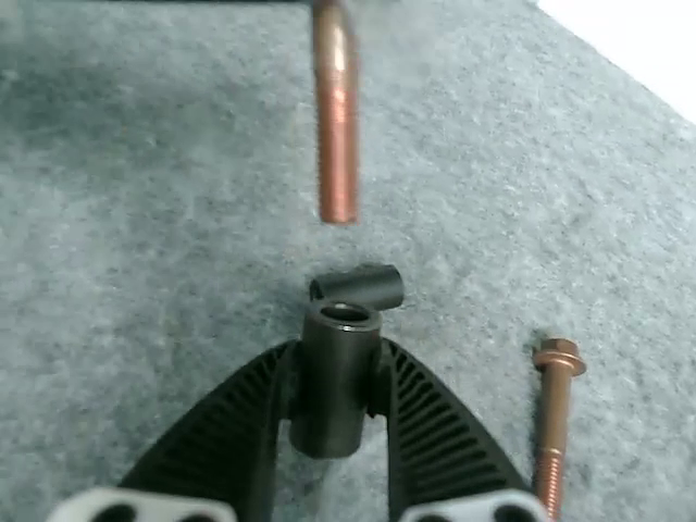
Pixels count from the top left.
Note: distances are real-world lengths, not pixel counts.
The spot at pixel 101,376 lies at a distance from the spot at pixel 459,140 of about 209 mm.
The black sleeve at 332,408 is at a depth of 122 mm.
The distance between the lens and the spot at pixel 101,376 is 156 mm.
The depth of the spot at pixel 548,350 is 197 mm.
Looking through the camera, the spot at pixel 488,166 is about 270 mm away.
